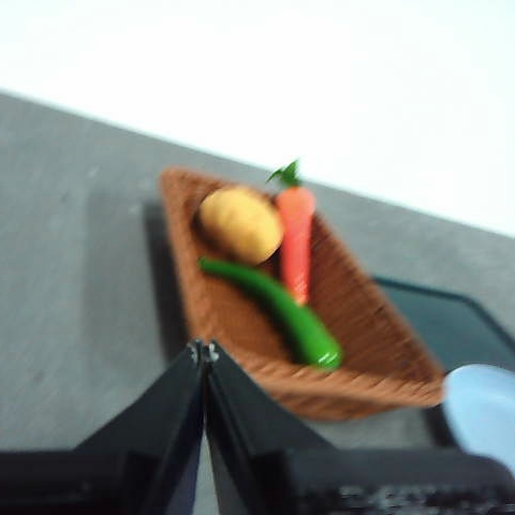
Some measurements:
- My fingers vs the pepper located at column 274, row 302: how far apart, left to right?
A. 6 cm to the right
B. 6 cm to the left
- A.
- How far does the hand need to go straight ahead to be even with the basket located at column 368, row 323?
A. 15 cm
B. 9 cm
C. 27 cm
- C.
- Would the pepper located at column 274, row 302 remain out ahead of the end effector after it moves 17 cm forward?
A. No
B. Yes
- B.
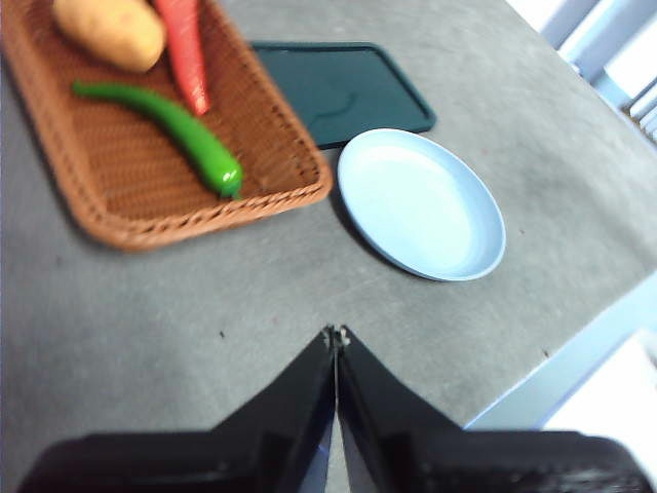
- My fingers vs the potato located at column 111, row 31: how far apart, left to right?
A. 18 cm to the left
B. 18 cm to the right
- A.
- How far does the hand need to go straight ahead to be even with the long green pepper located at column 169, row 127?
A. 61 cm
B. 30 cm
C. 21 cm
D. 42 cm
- B.
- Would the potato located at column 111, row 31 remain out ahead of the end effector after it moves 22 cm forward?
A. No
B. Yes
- B.
